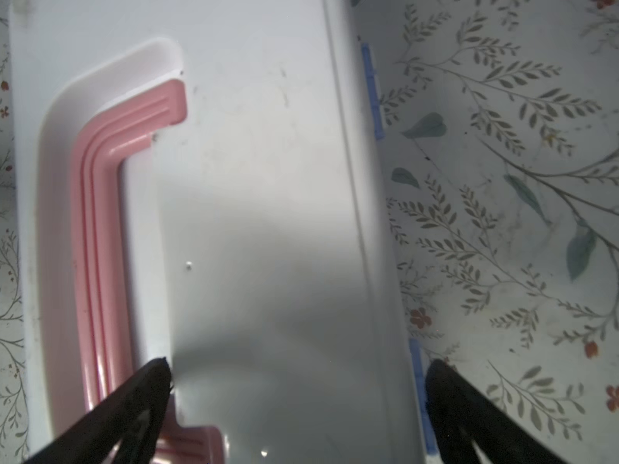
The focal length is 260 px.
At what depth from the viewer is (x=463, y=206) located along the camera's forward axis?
0.195m

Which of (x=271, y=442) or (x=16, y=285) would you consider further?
(x=16, y=285)

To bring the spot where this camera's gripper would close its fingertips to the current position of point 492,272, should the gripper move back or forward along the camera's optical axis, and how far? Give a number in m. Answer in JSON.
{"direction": "forward", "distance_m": 0.096}

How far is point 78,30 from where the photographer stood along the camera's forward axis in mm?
92

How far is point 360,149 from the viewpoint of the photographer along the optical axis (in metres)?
0.077

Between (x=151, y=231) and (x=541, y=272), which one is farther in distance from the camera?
(x=541, y=272)

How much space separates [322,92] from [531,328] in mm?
210

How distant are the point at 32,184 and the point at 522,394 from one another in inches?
11.53

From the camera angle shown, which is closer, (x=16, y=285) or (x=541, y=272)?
(x=541, y=272)

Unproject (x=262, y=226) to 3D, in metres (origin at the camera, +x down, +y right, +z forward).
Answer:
(-0.002, -0.015, 0.080)

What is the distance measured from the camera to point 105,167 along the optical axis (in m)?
0.095

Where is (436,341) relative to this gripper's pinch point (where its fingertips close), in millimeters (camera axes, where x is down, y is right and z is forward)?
(25, 97, 99)

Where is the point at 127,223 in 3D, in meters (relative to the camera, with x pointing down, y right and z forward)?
(-0.003, -0.069, 0.096)

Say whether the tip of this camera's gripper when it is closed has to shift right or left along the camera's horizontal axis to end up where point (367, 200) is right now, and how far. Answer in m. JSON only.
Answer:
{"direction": "right", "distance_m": 0.022}

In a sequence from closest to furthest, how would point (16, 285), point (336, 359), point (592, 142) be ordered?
point (336, 359) → point (592, 142) → point (16, 285)

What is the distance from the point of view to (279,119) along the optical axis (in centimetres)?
8.0

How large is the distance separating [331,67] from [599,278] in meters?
0.227

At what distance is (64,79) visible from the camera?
92mm

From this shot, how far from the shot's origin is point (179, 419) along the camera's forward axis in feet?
0.270

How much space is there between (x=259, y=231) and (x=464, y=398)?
0.076 metres

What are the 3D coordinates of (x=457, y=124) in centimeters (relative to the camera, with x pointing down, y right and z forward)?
(-7.6, 11.1, 19.8)

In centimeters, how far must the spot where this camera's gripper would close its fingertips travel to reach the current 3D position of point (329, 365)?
2.6

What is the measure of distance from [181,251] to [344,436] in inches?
2.79

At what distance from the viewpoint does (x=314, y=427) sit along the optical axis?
75 millimetres

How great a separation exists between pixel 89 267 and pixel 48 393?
0.139 ft

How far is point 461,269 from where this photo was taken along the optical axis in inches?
7.63

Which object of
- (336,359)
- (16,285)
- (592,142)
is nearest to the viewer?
(336,359)
